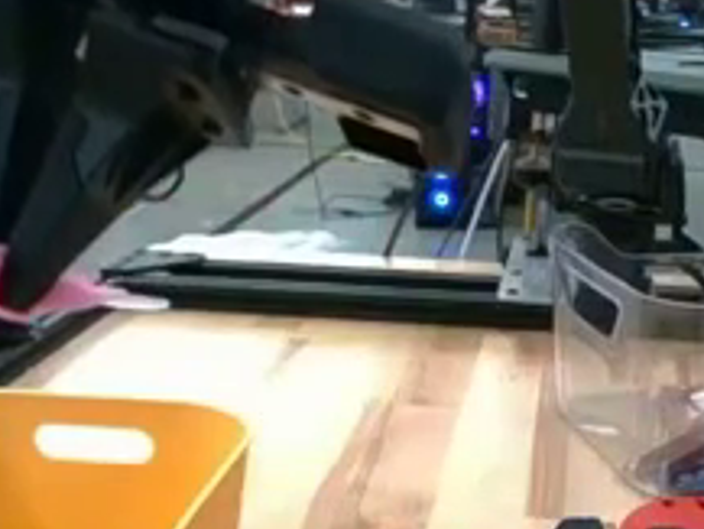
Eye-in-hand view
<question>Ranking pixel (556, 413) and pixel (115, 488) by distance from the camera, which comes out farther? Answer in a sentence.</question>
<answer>Comparing how far pixel (556, 413) and pixel (115, 488) are from the camera, the farther is pixel (556, 413).</answer>
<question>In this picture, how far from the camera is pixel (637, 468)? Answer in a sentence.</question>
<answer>Pixel (637, 468) appears at a camera distance of 51.1 cm.</answer>
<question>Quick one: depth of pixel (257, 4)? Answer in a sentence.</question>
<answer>Pixel (257, 4) appears at a camera distance of 27.4 cm.</answer>
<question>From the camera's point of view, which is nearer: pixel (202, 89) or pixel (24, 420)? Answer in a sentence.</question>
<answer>Between pixel (202, 89) and pixel (24, 420), the one closer to the camera is pixel (202, 89).</answer>
